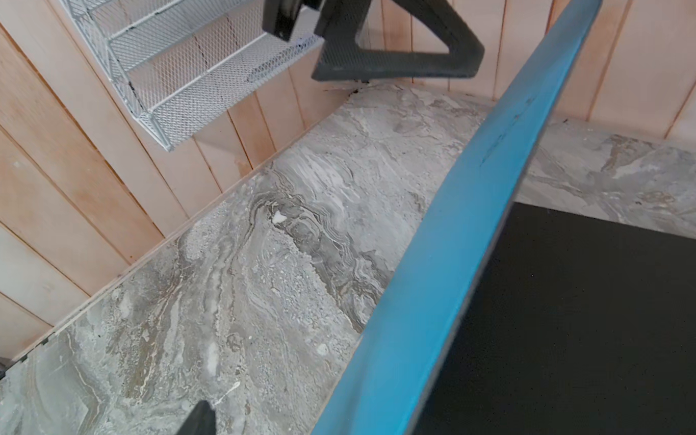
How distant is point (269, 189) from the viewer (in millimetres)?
478

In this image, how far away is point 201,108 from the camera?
1.159ft

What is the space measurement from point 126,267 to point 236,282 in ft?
0.785

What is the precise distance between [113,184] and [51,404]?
0.259 metres

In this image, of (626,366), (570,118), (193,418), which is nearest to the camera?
(193,418)

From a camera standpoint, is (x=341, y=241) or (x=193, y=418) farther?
(x=341, y=241)

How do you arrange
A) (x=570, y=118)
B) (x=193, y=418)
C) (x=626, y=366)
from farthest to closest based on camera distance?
(x=570, y=118), (x=626, y=366), (x=193, y=418)

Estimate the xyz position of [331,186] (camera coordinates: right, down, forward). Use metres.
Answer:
(-0.026, -0.039, 0.458)

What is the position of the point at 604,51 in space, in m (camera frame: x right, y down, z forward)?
(0.271, -0.168, 0.428)

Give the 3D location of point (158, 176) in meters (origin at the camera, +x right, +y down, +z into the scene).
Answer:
(-0.283, -0.057, 0.470)

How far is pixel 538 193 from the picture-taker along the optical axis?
0.393 meters

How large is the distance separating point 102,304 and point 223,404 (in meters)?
0.230

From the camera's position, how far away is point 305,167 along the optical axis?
1.621 ft

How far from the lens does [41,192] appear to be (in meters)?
0.369

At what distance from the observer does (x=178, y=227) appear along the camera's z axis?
0.525m

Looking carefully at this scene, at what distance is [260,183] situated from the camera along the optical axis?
1.605 ft

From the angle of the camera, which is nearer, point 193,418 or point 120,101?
point 193,418

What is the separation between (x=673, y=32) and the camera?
388 mm

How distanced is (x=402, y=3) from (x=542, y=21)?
360mm

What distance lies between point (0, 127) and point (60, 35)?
117 mm

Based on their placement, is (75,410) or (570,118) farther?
(570,118)

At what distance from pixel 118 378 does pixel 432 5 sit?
40.5 centimetres

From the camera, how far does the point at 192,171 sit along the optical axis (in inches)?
19.93
